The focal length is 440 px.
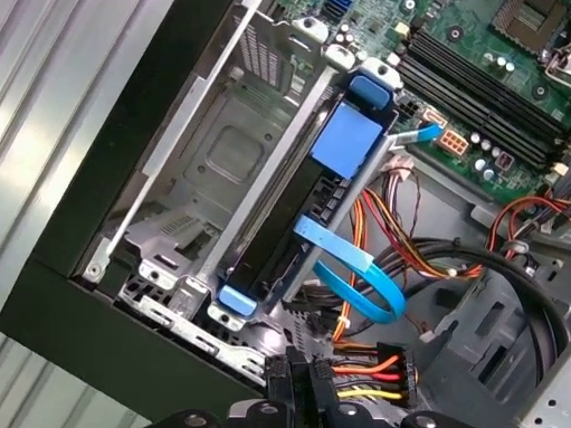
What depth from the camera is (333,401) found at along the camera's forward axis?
120 millimetres

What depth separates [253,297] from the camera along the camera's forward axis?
0.194 metres

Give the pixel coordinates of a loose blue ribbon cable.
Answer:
(360, 273)

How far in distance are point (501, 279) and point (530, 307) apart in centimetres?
4.2

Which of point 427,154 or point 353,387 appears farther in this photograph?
point 427,154

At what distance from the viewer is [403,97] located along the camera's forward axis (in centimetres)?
31.7

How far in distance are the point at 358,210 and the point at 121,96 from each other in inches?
6.69

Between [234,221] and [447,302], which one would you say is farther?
[447,302]

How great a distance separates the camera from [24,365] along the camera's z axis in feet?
1.153

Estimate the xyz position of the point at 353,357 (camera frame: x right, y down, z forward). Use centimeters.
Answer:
(2.8, 5.9, 18.2)

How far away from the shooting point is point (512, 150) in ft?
1.072

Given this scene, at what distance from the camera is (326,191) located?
0.635ft

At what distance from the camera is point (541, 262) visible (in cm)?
30.6

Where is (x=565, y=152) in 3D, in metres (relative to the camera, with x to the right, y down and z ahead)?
(0.201, -0.044, 0.325)

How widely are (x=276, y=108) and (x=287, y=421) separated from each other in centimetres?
26.5

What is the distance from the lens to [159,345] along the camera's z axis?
17.7 centimetres

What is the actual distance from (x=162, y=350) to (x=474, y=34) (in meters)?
0.300

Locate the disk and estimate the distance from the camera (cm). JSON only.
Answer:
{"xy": [315, 207], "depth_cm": 19.3}
